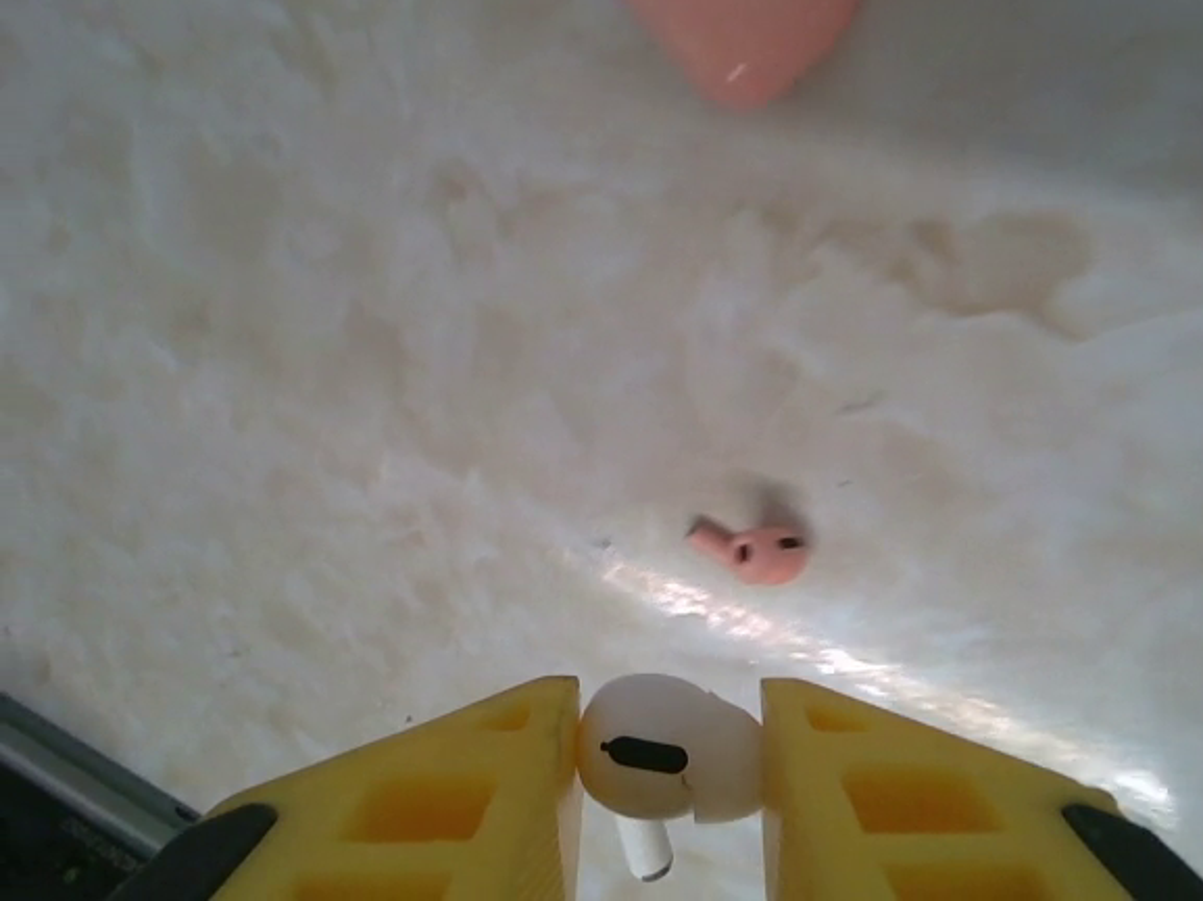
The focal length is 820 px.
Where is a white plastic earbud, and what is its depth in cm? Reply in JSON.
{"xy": [699, 762], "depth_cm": 8.2}
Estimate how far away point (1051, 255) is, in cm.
18.3
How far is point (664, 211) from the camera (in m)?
0.21
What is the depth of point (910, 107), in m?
0.19
